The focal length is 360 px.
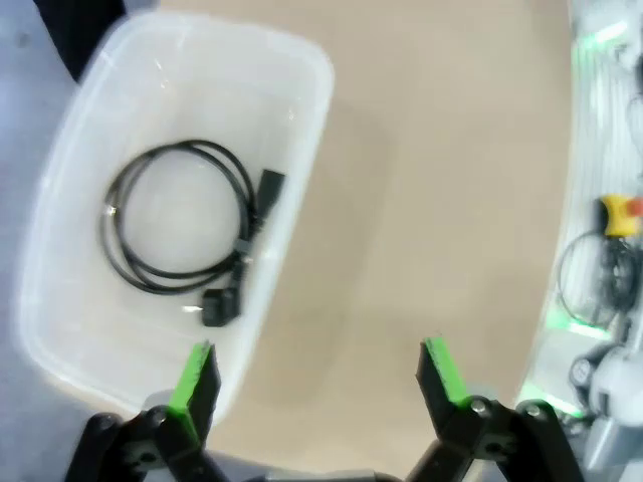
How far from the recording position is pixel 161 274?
339 mm

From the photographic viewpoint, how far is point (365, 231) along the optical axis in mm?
391

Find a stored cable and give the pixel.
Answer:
(269, 192)

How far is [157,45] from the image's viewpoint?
0.28m

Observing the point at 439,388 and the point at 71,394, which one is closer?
the point at 439,388

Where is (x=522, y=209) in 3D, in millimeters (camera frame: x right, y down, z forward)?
(260, -49, 418)

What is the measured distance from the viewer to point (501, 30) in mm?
414

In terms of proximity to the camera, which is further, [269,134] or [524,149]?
[524,149]

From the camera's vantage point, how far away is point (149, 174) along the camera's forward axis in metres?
0.35

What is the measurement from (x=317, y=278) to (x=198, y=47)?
26.3 cm

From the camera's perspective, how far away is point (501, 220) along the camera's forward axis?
413 millimetres

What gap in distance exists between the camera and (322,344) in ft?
1.26

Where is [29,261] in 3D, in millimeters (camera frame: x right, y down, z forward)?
(-247, 12, 238)

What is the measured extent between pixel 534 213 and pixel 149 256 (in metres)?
0.47

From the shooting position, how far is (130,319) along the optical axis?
34.7 cm

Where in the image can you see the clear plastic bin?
[319,111]

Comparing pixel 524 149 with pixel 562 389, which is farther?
pixel 562 389

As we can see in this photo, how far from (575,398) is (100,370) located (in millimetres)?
668

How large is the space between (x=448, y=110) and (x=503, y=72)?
0.12 metres
